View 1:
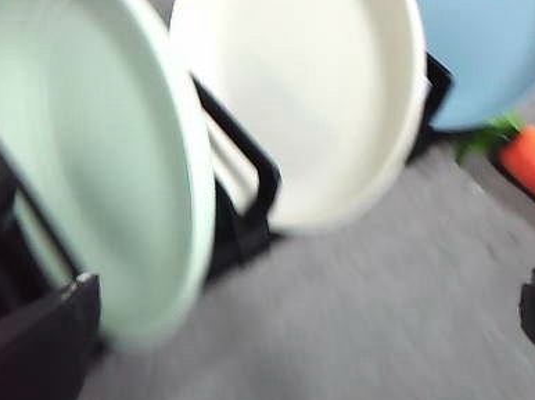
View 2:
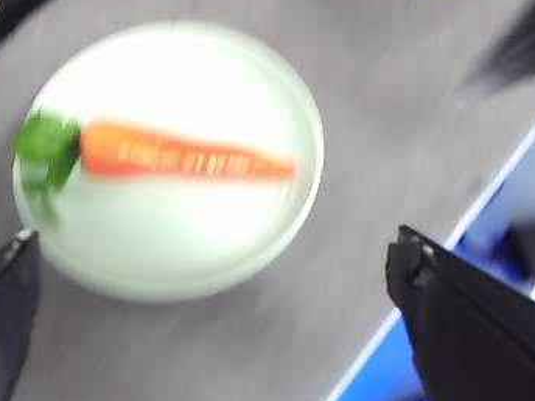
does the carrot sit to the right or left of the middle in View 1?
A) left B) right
B)
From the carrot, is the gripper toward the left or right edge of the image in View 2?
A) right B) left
A)
